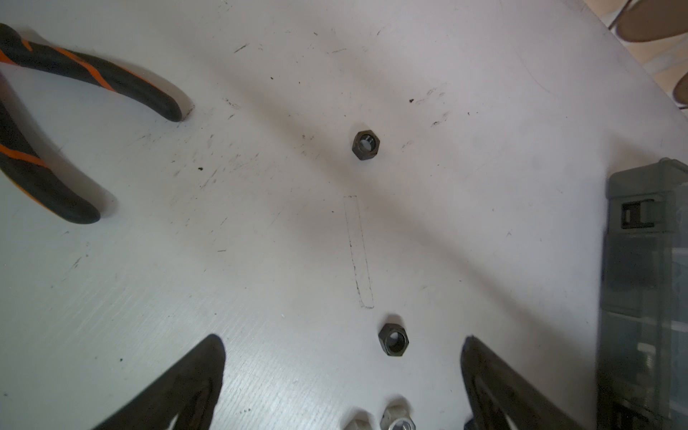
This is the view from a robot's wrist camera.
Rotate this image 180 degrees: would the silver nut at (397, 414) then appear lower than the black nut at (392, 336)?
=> no
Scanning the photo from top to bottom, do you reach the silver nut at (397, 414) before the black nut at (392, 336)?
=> no
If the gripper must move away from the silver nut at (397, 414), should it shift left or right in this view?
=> left
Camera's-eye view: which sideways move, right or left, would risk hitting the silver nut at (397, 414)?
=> right
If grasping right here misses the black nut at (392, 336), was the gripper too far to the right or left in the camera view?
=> left
